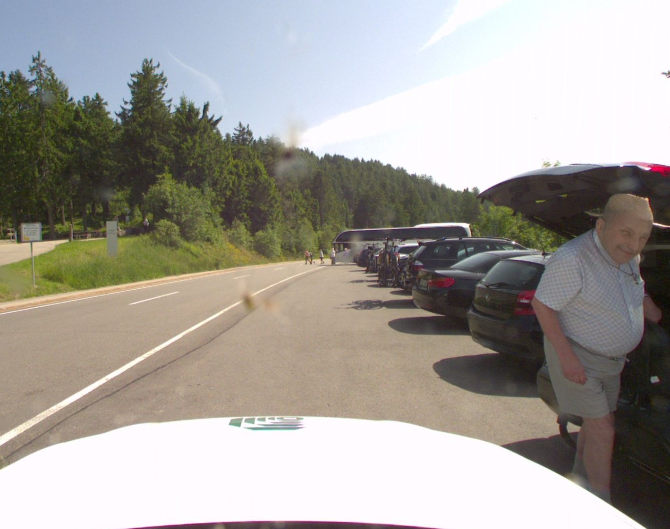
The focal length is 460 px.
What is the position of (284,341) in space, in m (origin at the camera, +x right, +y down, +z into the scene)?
(-0.90, 1.22, 7.40)

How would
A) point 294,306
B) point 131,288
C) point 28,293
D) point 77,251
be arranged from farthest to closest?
point 77,251 → point 131,288 → point 28,293 → point 294,306

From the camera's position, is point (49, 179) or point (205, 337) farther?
point (49, 179)

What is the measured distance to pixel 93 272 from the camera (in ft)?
71.8

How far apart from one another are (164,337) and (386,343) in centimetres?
376

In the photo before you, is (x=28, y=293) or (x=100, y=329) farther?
(x=28, y=293)

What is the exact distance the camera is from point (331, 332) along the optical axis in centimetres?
804

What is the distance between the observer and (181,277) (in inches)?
1086

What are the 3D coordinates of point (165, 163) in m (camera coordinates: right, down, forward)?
(-20.38, -11.69, 51.04)

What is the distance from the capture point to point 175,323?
921 cm

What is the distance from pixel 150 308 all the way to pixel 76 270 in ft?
38.9

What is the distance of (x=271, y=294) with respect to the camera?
14789mm

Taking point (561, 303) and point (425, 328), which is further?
point (425, 328)

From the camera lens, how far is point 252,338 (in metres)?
7.56

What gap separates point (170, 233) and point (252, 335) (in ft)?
106

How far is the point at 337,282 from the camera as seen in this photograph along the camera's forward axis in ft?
62.9

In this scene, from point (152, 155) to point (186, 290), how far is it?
138 ft

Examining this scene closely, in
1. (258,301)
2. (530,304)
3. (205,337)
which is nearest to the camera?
(530,304)

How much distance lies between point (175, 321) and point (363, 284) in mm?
9697

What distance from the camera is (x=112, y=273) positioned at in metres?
24.1

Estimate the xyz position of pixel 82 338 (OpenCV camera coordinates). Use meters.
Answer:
(-4.60, 1.33, 7.70)

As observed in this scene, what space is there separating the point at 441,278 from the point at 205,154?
4831 centimetres

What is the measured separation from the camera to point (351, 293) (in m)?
14.4
